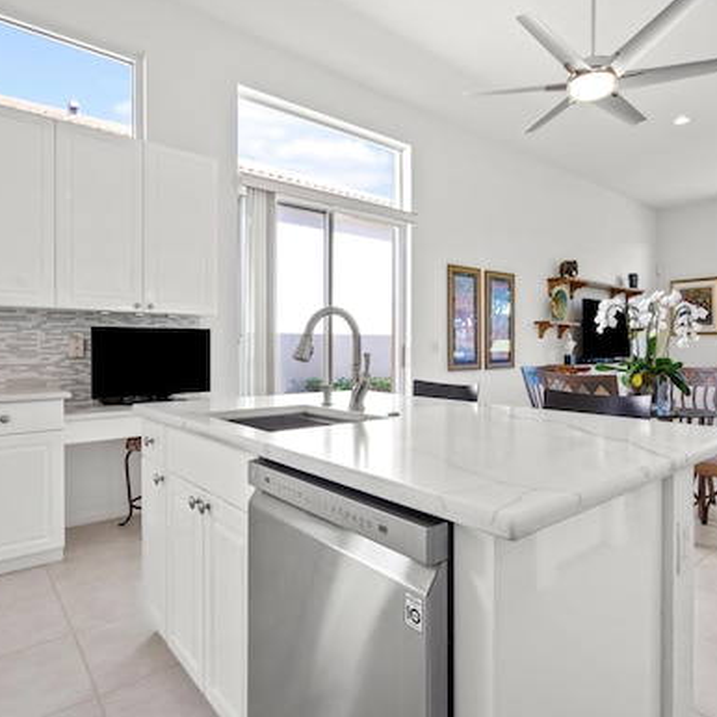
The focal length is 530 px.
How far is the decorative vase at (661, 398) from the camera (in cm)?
301.8
